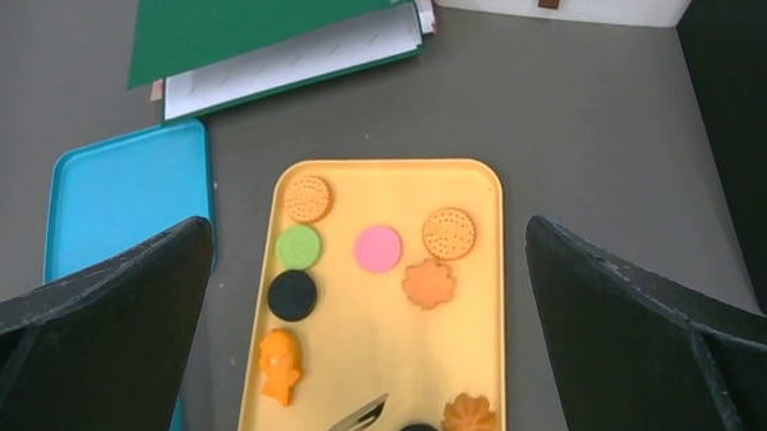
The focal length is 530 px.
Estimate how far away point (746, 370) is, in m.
0.06
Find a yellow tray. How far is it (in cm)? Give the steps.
Position in the image: (370, 343)
Opposite edges: (255, 317), (503, 317)
Apparent size = 503 - 255 = 248 px
True size ≈ 22.1 cm
Depth = focal length · true size / apparent size = 530 · 22.1 / 248 = 47.2 cm
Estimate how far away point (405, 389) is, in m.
0.44
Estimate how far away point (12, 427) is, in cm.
6.7
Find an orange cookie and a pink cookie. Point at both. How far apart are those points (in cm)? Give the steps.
Orange cookie: pixel (448, 229), depth ≈ 48.0 cm
Pink cookie: pixel (378, 245), depth ≈ 49.1 cm
Difference in the image plane ≈ 6.6 cm
Depth difference = 49.1 - 48.0 = 1.1 cm
Distance = √(difference in the image plane² + depth difference²) = √(6.6² + 1.1²) = 6.7 cm
